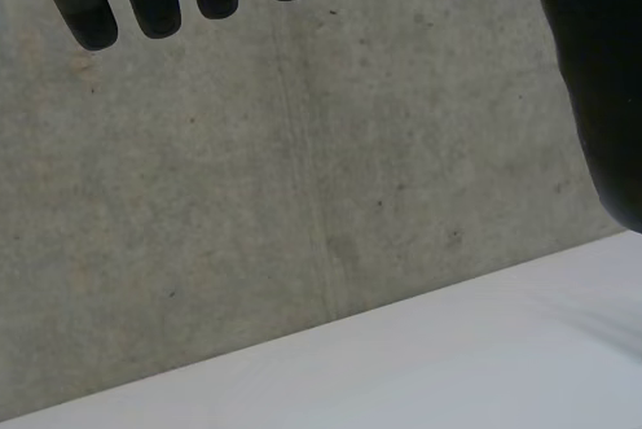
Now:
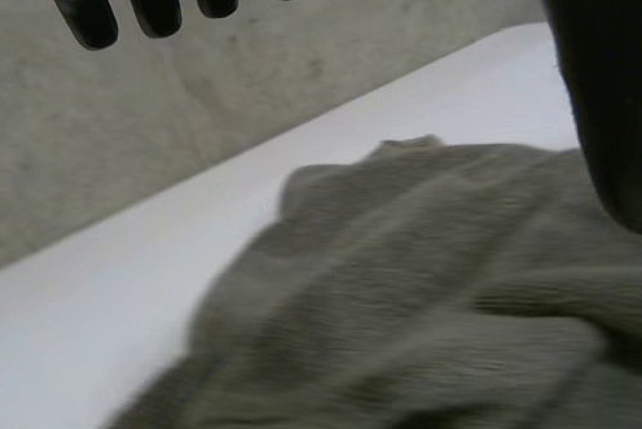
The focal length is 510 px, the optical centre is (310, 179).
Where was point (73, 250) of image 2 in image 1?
[196, 387]
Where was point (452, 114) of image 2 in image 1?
[600, 341]
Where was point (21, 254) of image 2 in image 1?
[150, 372]
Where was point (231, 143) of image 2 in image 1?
[358, 299]
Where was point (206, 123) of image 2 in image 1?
[339, 278]
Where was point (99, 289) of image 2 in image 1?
out of view
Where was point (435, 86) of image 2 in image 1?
[582, 285]
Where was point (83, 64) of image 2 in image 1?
[242, 211]
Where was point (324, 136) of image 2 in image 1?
[454, 320]
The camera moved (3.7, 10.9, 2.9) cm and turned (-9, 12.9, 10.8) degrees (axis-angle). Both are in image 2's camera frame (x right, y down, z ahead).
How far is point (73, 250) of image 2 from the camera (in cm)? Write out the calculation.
Same point in image 1: (196, 387)
Lens distortion: small
Without the rotation = (196, 387) rotated by (9, -12.9, -10.8) degrees = (113, 338)
Shift in y = 338 - 250 = 88 px
Pixels from centre = 338 - 179 = 159 px
Depth = (focal length · move down - pixels from centre · move ahead) / shift = (510 · 10.9 - 159 · 2.9) / 88 = (5559 - 461.1) / 88 = 5097.9 / 88 = 57.9 cm
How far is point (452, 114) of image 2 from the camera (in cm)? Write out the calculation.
Same point in image 1: (600, 341)
Lens distortion: small
Without the rotation = (600, 341) rotated by (9, -12.9, -10.8) degrees = (473, 206)
Shift in y = 206 - 114 = 92 px
Pixels from centre = 206 - 179 = 27 px
Depth = (focal length · move down - pixels from centre · move ahead) / shift = (510 · 10.9 - 27 · 2.9) / 92 = (5559 - 78.3) / 92 = 5480.7 / 92 = 59.6 cm
